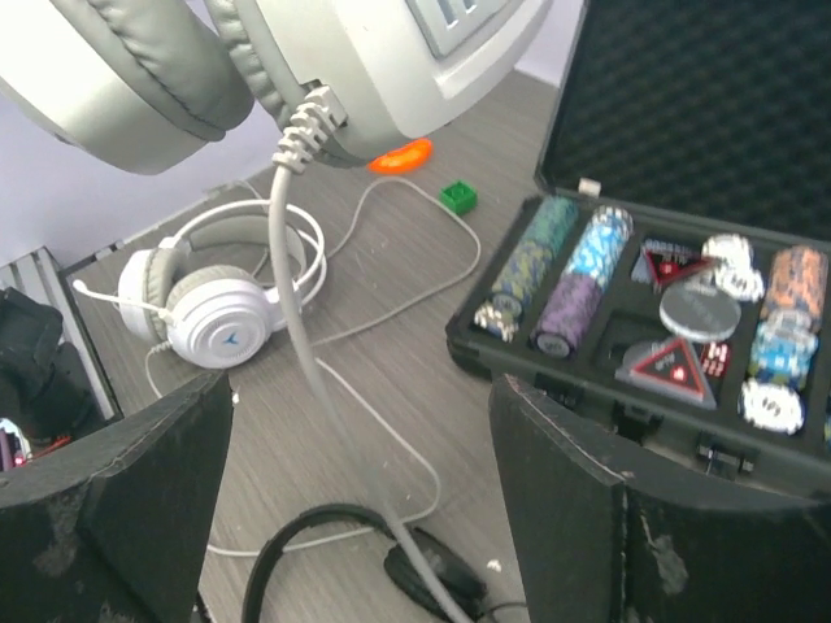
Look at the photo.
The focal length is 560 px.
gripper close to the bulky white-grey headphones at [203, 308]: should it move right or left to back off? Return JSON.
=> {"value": "right"}
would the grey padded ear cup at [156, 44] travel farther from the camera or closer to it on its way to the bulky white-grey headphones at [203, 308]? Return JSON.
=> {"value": "farther"}
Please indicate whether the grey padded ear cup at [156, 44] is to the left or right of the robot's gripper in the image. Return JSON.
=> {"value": "left"}
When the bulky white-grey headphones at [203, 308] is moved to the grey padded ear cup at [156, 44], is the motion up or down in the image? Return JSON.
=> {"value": "up"}
